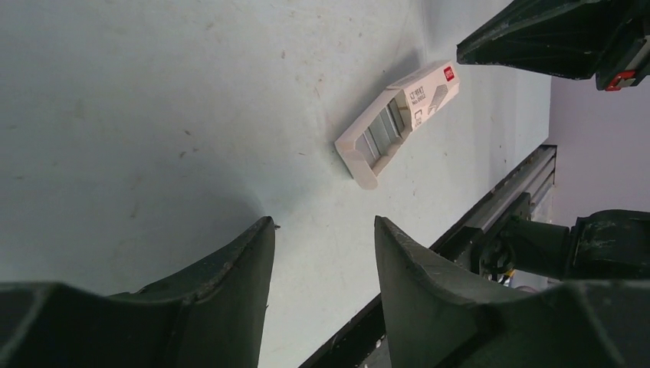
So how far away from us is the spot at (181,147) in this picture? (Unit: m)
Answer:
0.121 m.
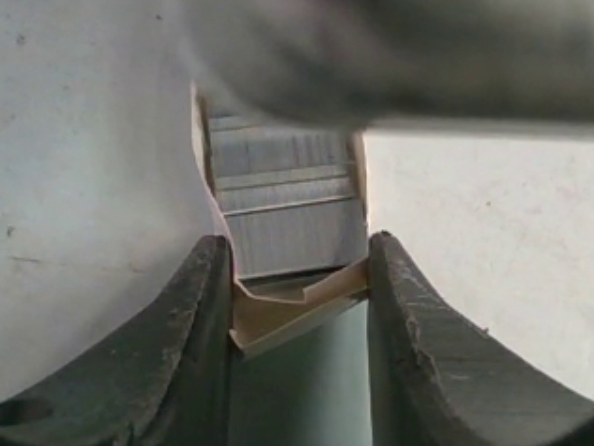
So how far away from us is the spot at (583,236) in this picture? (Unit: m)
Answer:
0.173 m.
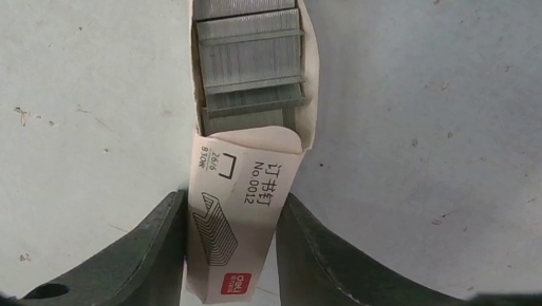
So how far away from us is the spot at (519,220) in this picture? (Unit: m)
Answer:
0.164 m.
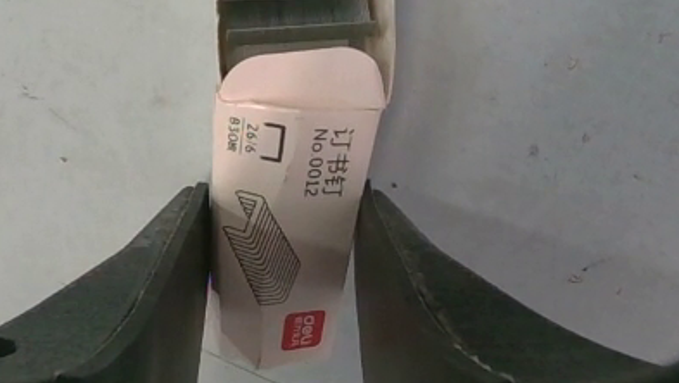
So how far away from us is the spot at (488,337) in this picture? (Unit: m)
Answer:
0.080 m.
